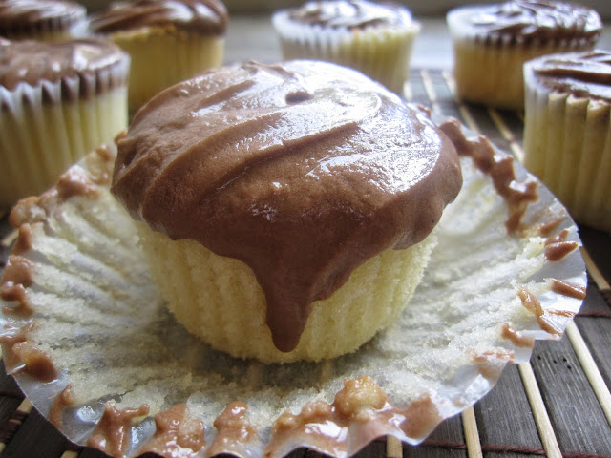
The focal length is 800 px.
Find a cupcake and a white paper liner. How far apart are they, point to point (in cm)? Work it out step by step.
Cupcake: at (284, 204), depth ≈ 17.8 cm
White paper liner: at (352, 48), depth ≈ 32.7 cm
Offset across the image ≈ 7.3 cm
Depth offset = 32.7 - 17.8 = 14.9 cm
Total distance = √(offset across the image² + depth offset²) = √(7.3² + 14.9²) = 16.6 cm
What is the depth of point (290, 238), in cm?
17.7
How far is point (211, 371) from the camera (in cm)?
19.9
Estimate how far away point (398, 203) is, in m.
0.180
